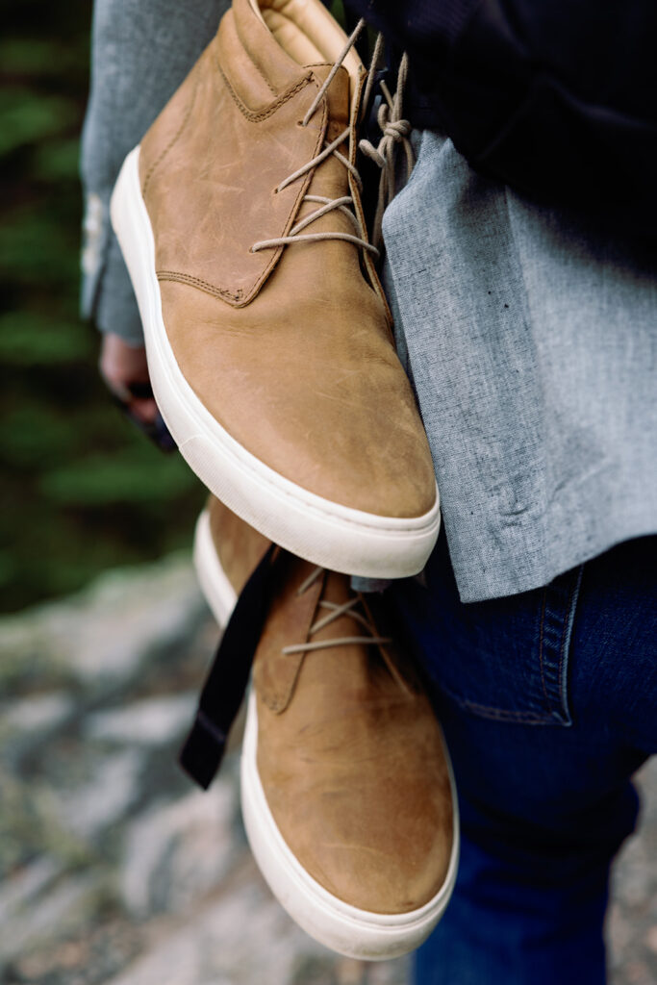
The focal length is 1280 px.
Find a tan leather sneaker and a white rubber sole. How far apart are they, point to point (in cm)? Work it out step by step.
Tan leather sneaker: at (338, 757), depth ≈ 74.7 cm
White rubber sole: at (235, 463), depth ≈ 63.7 cm
Offset in the image plane ≈ 17.7 cm
Depth offset = 74.7 - 63.7 = 11.0 cm
Straight-line distance = √(offset in the image plane² + depth offset²) = √(17.7² + 11.0²) = 20.8 cm
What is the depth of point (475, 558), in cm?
64.9
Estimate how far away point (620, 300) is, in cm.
58.7
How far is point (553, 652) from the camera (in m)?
0.657
